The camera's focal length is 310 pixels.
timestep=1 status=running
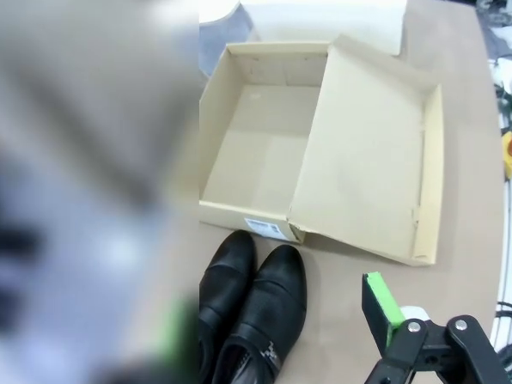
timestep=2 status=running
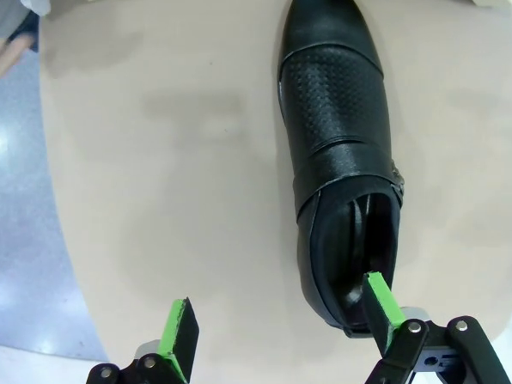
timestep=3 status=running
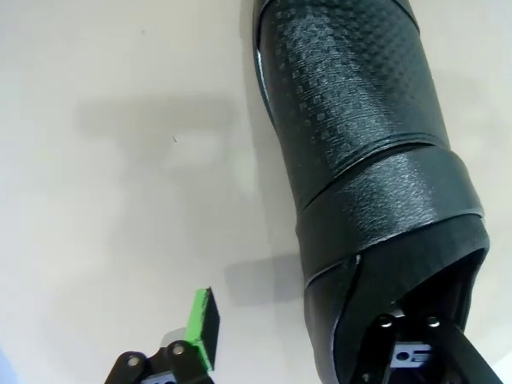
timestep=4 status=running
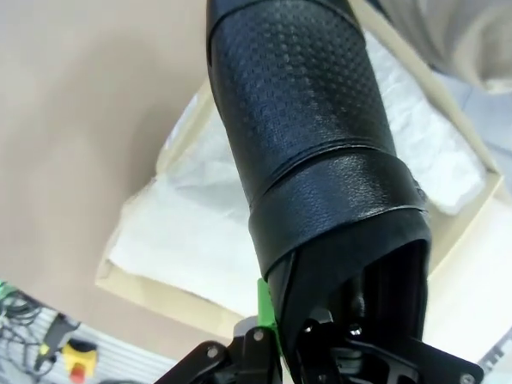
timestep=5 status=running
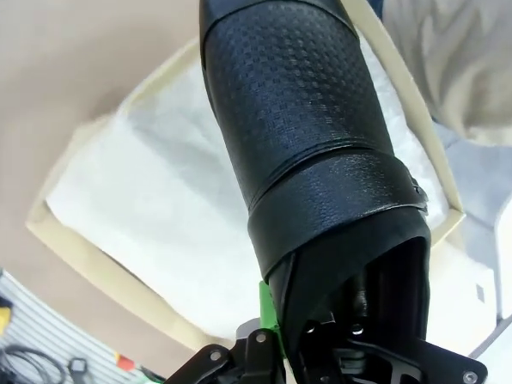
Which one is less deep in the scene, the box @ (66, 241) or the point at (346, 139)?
the point at (346, 139)
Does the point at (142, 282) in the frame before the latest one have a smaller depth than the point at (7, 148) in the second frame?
yes
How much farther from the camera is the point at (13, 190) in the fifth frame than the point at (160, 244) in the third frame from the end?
6.0 inches
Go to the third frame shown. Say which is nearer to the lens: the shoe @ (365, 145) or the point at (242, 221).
the shoe @ (365, 145)
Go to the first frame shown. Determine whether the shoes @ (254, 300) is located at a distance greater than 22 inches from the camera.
no
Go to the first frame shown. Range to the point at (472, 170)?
around 17.6 inches
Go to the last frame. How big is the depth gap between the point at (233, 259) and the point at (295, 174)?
around 7.5 inches
